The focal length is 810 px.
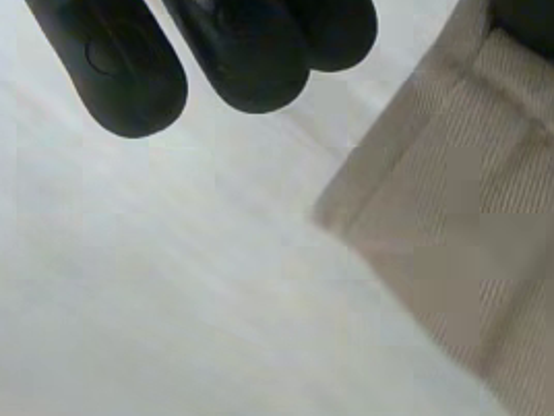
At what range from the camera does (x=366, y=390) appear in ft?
1.723

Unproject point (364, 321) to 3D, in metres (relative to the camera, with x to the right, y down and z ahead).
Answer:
(0.058, 0.074, 0.539)

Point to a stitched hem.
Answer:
(513,137)

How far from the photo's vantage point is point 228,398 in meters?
0.540

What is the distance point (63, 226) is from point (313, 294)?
0.623 feet

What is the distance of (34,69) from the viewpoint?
65.1 centimetres

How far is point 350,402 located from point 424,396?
0.047 m

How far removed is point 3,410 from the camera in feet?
1.854

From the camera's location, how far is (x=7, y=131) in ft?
2.092

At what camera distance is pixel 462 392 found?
0.513 m

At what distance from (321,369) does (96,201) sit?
20.5cm

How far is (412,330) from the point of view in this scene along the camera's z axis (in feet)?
1.744

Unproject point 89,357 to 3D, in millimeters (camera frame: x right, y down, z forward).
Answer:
(-123, 98, 566)

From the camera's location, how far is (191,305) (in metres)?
0.566

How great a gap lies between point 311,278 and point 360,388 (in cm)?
7.9
